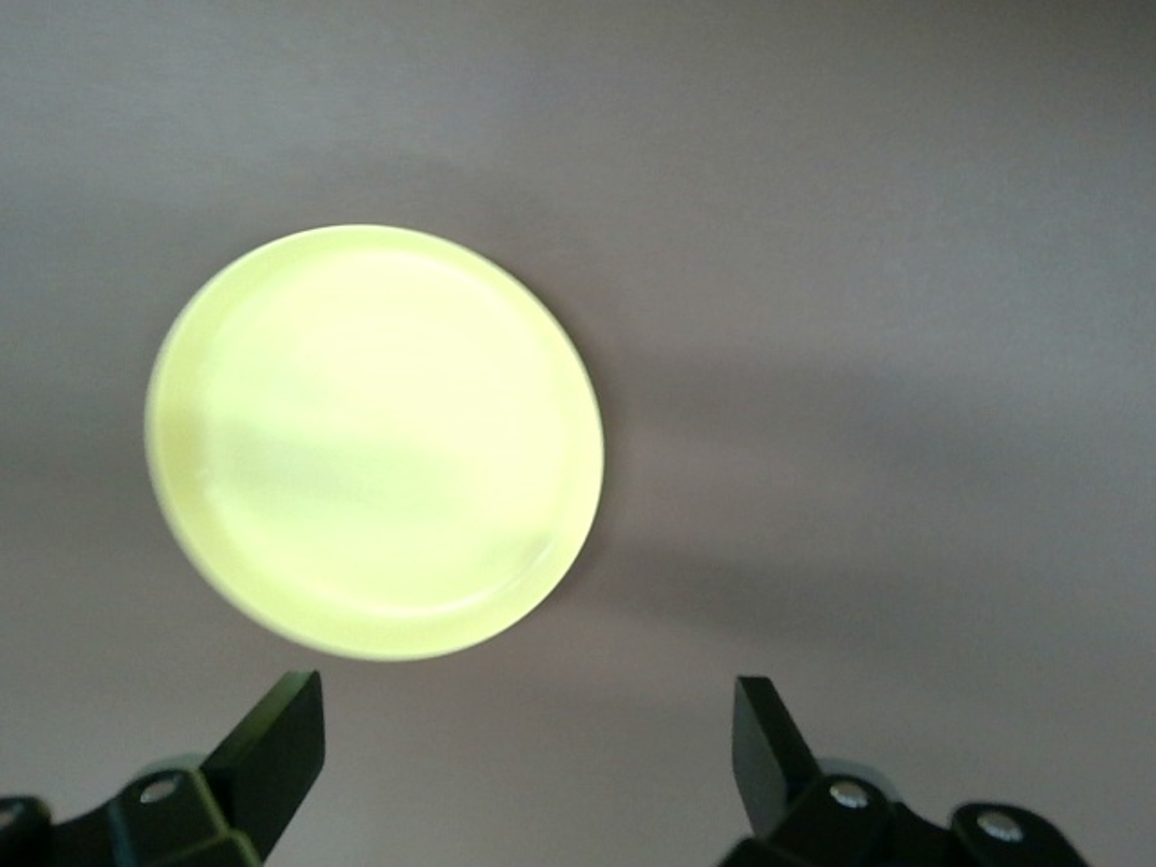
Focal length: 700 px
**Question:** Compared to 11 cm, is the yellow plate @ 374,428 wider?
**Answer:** yes

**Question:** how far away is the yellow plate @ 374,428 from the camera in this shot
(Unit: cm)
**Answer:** 29.7

